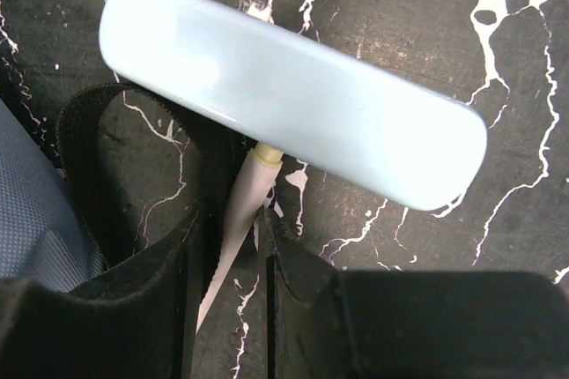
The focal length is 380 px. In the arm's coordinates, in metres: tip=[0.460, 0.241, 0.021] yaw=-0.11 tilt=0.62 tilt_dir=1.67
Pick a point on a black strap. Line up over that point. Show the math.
Black strap: pixel (215, 140)
Where the gripper would land: (230, 216)
Error right in the image ≈ -0.004 m
Error up in the image ≈ 0.031 m
Image right, in the arm's axes = (cos(yaw), sin(yaw)) = (cos(-0.11), sin(-0.11)) = (0.994, -0.110)
Image up, in the arm's axes = (-sin(yaw), cos(yaw)) = (0.110, 0.994)
Move = error right × image right + error up × image up = -0.004 × (0.994, -0.110) + 0.031 × (0.110, 0.994) = (-0.001, 0.031) m
New position = tip + move = (0.460, 0.241) + (-0.001, 0.031) = (0.459, 0.272) m
Length of the move = √((-0.001)² + 0.031²) = 0.031 m
Lined up before the move (within 0.02 m)? 0.031 ≥ 0.02, so no
